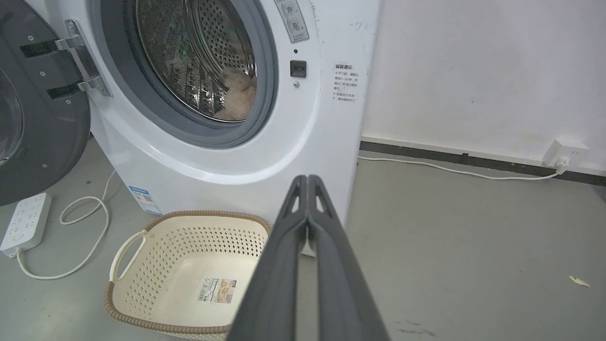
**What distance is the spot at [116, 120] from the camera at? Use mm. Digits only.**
487

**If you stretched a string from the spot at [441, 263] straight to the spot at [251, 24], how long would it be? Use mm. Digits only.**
673

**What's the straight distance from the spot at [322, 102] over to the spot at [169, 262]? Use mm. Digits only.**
545

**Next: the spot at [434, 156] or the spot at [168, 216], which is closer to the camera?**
spot at [168, 216]

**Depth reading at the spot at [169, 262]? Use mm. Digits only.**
570

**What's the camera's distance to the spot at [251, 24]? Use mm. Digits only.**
293

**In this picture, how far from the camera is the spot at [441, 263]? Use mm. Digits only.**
588

